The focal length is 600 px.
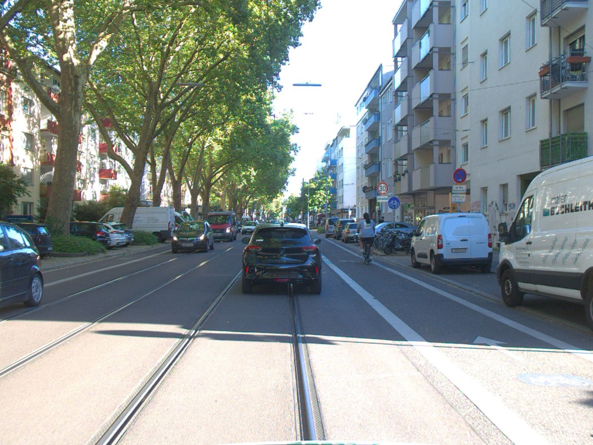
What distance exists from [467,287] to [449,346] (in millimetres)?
7520

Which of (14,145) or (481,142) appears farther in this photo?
(14,145)

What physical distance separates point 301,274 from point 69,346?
5464 millimetres

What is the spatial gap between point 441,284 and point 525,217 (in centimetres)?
441

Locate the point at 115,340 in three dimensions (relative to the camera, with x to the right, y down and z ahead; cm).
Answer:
(-232, 143, 769)

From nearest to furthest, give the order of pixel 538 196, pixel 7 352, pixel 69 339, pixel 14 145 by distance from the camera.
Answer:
pixel 7 352 → pixel 69 339 → pixel 538 196 → pixel 14 145

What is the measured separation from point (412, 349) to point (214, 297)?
566 centimetres

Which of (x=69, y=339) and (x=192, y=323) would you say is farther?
(x=192, y=323)

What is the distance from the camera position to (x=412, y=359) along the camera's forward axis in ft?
22.2

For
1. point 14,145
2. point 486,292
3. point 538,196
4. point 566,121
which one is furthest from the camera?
point 14,145

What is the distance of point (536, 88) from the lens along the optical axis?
25.1m

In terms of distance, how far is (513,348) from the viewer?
732 centimetres

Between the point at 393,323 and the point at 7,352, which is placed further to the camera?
the point at 393,323

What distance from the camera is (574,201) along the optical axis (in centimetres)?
911

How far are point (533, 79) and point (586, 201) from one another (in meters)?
18.5

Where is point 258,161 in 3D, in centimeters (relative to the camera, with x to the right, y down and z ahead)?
(-470, -710, 7345)

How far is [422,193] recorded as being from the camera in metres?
46.4

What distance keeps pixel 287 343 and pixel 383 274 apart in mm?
10186

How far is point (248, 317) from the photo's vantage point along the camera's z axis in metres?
9.53

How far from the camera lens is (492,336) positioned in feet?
26.7

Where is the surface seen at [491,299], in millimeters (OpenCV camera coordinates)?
(4083, 1526, 12513)

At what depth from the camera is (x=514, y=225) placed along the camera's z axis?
37.6 feet

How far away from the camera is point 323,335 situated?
7996mm
